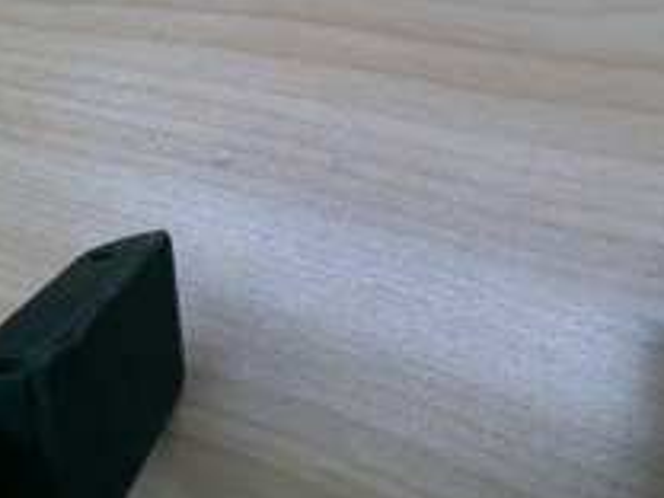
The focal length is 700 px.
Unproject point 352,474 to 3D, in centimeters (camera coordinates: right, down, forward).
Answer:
(0.3, 3.1, 9.5)

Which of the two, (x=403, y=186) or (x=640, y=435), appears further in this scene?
(x=403, y=186)

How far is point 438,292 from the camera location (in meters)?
0.107

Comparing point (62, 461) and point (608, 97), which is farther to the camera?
point (608, 97)

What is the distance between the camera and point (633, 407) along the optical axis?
96mm

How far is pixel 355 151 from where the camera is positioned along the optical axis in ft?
0.395

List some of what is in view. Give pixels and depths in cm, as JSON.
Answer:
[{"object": "tabletop", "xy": [384, 62], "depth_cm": 12.9}]

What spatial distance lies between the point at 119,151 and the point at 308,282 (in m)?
0.042

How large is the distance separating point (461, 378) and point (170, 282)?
0.141 feet

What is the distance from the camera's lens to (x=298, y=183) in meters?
0.118

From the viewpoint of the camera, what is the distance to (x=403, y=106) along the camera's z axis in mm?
124

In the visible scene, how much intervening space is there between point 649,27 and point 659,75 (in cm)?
1.2

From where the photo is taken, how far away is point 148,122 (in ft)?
0.414

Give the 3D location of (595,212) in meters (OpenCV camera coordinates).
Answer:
(0.044, -0.006, 0.111)

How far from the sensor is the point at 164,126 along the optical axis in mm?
126

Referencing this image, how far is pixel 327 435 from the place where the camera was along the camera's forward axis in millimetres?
98

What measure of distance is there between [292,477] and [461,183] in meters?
0.054

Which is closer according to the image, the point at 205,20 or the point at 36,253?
the point at 36,253
